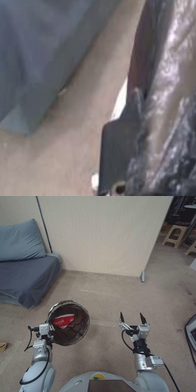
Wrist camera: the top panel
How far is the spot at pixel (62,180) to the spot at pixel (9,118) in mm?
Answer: About 172 millimeters apart.
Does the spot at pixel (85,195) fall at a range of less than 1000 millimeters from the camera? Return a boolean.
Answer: true
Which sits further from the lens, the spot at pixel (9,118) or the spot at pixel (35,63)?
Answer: The spot at pixel (9,118) is deeper.
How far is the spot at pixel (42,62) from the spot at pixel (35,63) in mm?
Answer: approx 15 millimeters
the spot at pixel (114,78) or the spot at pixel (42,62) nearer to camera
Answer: Pretty sure it's the spot at pixel (42,62).
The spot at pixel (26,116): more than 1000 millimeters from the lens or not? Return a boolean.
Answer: false
